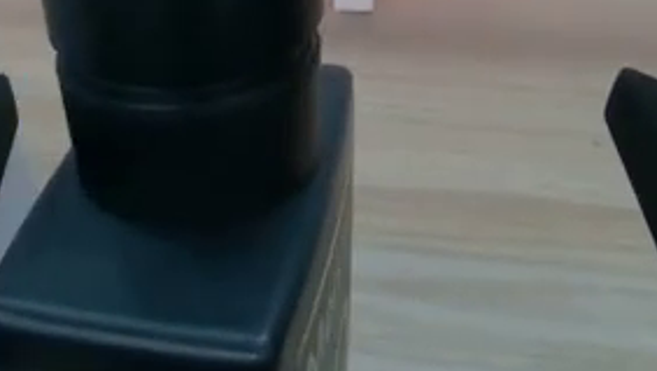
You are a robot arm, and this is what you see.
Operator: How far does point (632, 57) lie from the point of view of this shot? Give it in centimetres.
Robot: Around 31.4 cm.
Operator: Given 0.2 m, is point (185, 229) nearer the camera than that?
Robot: Yes.
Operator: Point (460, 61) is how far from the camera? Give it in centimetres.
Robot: Around 31.6 cm.
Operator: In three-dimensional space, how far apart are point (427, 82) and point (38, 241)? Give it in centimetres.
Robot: Around 23.5 cm.
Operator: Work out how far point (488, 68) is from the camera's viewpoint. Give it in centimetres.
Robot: Around 31.1 cm.
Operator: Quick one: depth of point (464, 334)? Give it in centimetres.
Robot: Around 21.5 cm.
